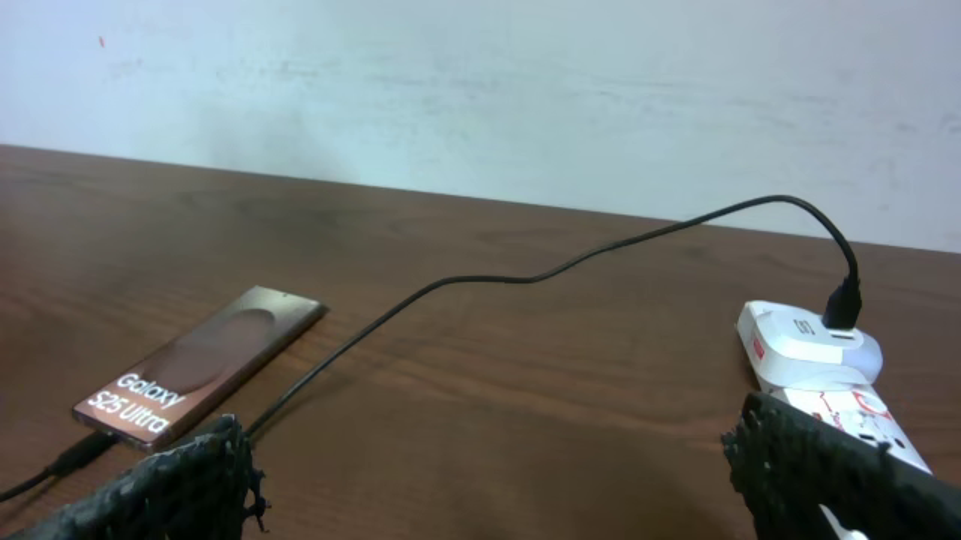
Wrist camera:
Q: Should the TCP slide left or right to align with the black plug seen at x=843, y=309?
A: right
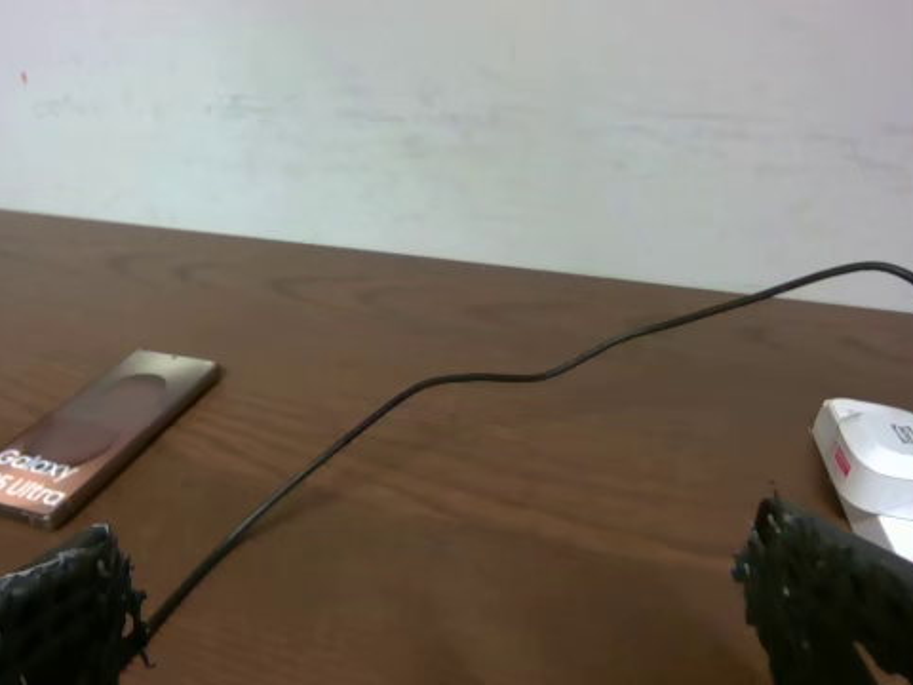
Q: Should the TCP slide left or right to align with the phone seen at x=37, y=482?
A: left
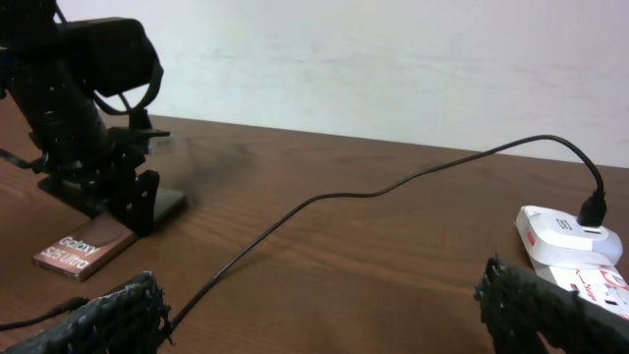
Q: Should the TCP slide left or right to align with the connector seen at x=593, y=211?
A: right
